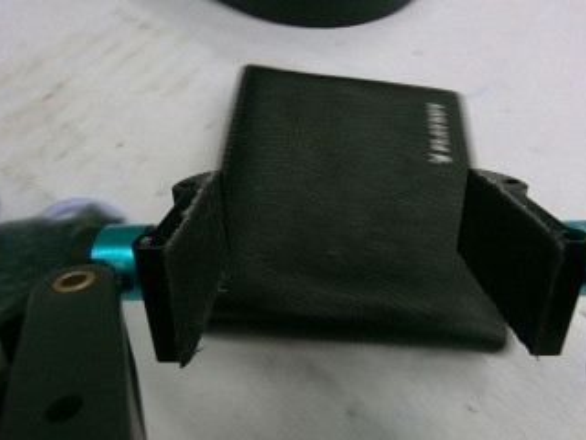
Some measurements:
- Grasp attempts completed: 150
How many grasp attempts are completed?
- 150 grasp attempts have been completed.
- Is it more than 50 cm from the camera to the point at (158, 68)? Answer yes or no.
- no
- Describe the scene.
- A dark, flat wallet-like item with small pale lettering near one edge lies on a whitish surface. Two black gripper jaws with teal fittings are on either side of it. Part of a dark rounded object shows at the top, and something dark green and fuzzy is at the left.
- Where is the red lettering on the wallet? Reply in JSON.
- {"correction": "The lettering is pale, not red", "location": "near the wallet's upper right edge"}
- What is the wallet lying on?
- A whitish surface
